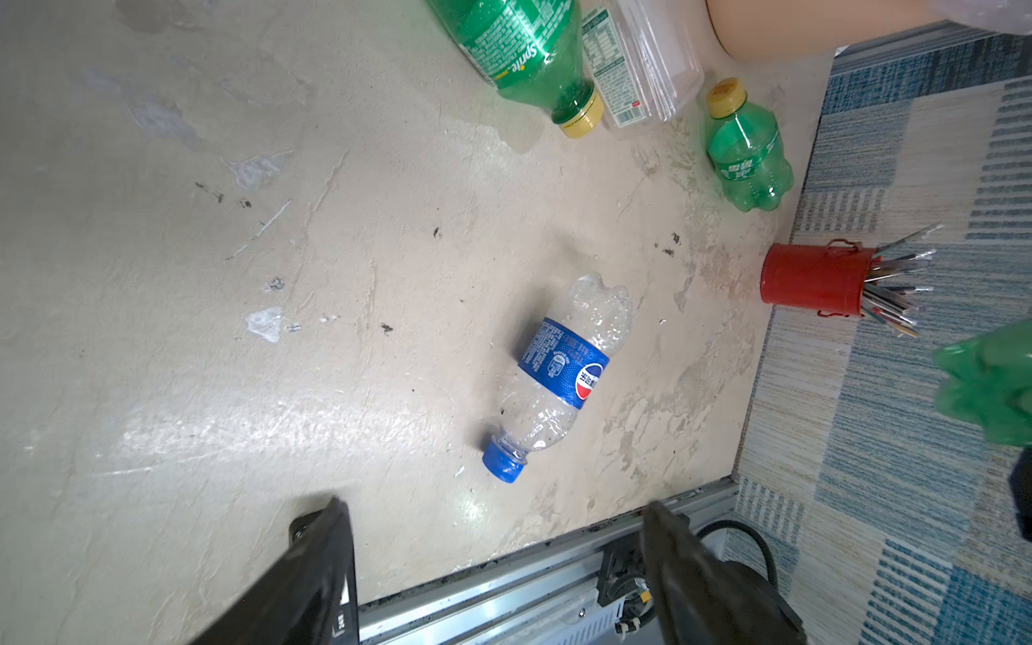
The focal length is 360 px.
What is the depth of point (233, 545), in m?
0.194
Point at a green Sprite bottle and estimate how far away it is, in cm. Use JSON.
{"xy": [743, 137], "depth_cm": 36.4}
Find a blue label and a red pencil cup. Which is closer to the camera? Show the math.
Blue label: at (564, 361), depth ~ 24.9 cm
Red pencil cup: at (815, 278), depth ~ 51.0 cm
Depths: 24.9 < 51.0
Closer to the camera: blue label
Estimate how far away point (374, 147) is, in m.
0.202
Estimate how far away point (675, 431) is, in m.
0.478
